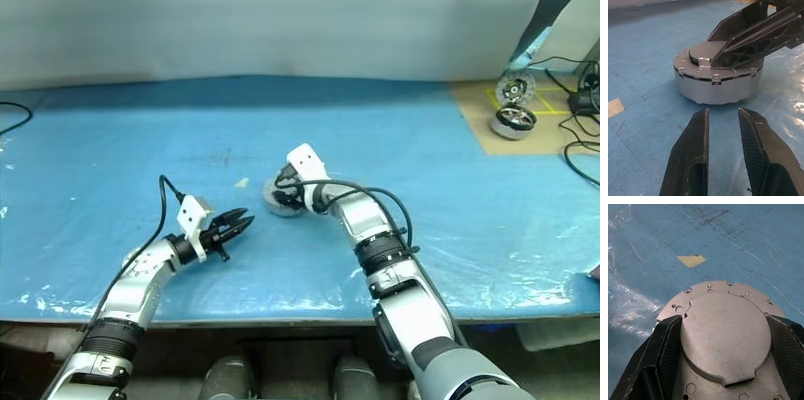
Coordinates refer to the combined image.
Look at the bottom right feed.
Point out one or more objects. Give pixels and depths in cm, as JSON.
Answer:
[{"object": "lid", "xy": [726, 334], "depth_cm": 9.2}]

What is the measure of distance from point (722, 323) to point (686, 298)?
0.04m

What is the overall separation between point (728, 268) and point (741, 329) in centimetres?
10.5

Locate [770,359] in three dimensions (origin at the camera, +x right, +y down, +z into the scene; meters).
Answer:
(0.036, 0.032, 0.089)

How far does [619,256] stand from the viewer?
20.4 centimetres

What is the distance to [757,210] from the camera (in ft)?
0.82

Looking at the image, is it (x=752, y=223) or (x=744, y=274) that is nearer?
(x=744, y=274)

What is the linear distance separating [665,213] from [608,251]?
0.364 ft

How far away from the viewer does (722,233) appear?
0.723 ft

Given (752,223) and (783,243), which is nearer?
(783,243)

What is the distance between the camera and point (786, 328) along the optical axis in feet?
0.26

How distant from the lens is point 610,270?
191mm

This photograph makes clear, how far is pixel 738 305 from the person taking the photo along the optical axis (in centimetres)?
10.5

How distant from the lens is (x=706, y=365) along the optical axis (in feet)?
0.27

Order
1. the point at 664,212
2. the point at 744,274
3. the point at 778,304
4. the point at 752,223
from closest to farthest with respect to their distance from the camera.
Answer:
the point at 778,304 → the point at 744,274 → the point at 752,223 → the point at 664,212

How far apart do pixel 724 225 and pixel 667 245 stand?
0.284 ft

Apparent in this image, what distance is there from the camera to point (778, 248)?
19.9 cm

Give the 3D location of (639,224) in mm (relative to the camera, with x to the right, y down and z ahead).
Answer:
(-101, -118, 244)
